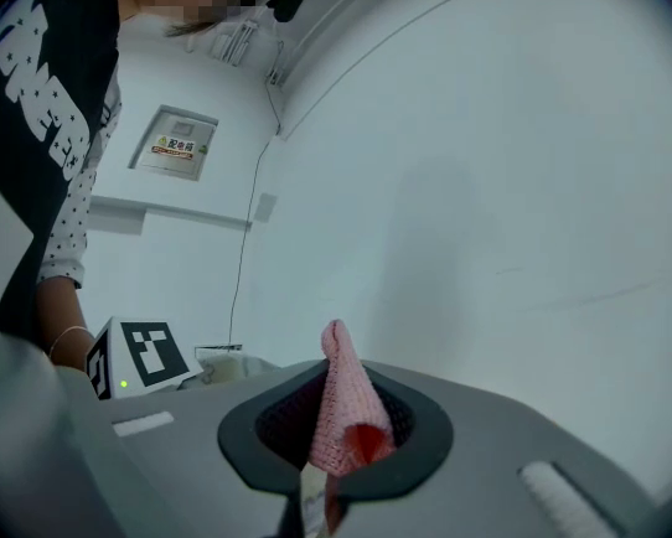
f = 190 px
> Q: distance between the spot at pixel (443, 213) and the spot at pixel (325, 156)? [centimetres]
61.6
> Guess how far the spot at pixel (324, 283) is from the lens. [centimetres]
67.7
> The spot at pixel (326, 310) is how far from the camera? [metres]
0.651
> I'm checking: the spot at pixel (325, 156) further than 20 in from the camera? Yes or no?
yes
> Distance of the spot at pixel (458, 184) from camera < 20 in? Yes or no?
yes
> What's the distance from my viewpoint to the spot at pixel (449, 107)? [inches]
13.9
